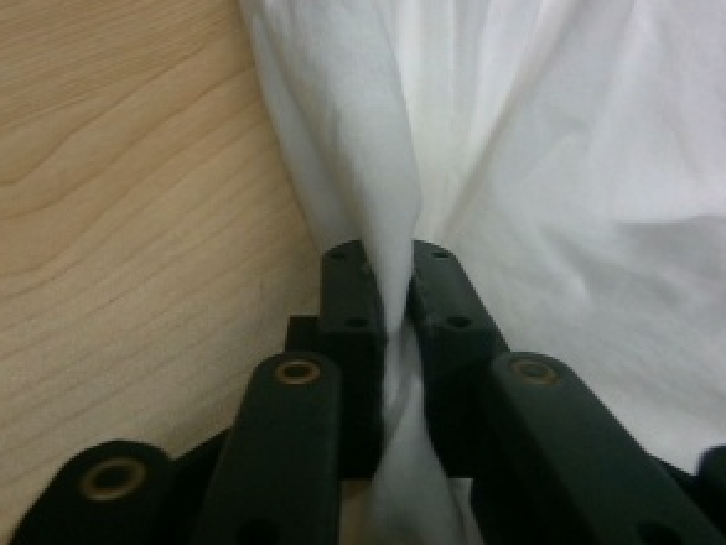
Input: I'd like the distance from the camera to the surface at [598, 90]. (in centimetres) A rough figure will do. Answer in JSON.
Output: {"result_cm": 14}
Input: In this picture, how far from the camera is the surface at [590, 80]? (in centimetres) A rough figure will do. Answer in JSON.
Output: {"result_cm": 14}
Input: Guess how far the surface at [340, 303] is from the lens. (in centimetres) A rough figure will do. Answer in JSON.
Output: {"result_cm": 8}
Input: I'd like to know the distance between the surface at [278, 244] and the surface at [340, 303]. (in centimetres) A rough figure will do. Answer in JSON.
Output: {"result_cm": 4}
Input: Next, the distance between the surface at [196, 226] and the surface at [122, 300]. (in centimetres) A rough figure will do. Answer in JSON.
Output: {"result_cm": 2}
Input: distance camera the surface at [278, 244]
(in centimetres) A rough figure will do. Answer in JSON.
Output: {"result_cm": 12}
